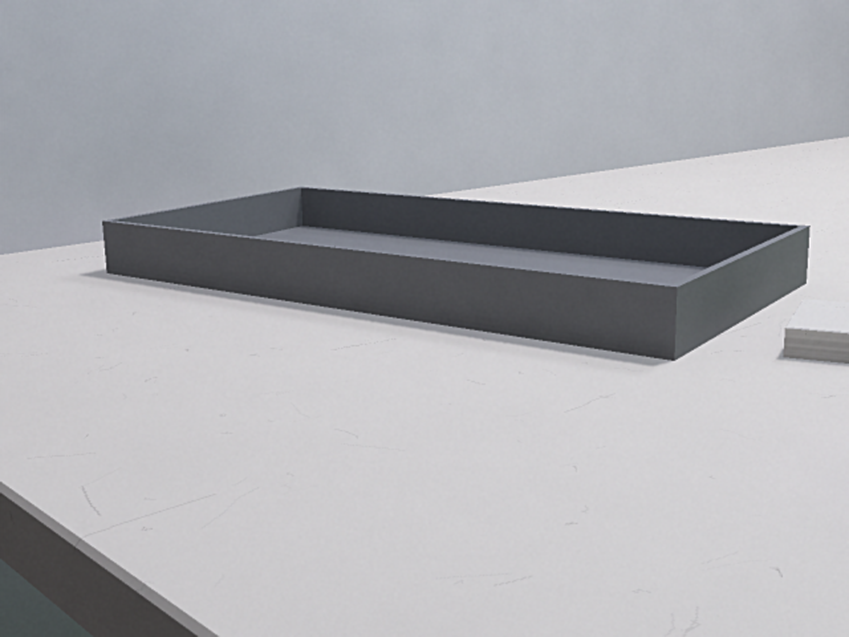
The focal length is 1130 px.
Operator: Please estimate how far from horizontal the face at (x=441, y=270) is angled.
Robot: 90 degrees
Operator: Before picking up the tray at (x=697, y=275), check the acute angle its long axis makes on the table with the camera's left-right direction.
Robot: 35 degrees
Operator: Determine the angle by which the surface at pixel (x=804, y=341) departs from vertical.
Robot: 0 degrees
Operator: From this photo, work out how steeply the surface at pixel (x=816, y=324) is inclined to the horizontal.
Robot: 2 degrees
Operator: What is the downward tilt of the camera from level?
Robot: 14 degrees
